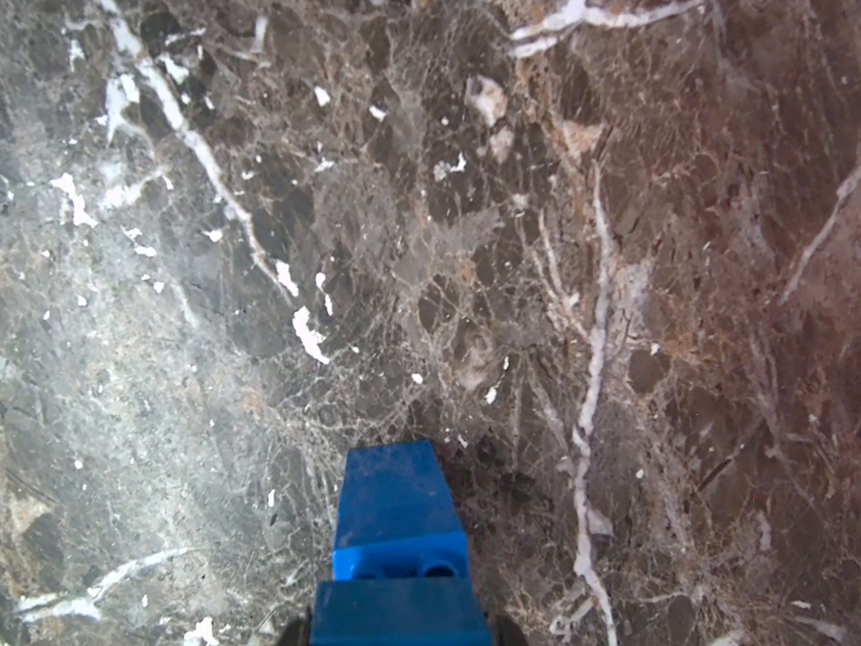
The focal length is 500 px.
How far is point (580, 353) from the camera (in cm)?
19.1
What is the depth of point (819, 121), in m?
0.18
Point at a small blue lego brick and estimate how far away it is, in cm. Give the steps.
Position in the image: (397, 522)
Opposite edges: (337, 511), (453, 508)
Span in the image = sqrt((453 - 337)^2 + (511 - 508)^2) = 116 px
Physical span: about 3.2 cm
Depth = focal length * physical span / span in the image = 500 * 3.2 / 116 = 13.8 cm
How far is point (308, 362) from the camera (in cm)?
18.8
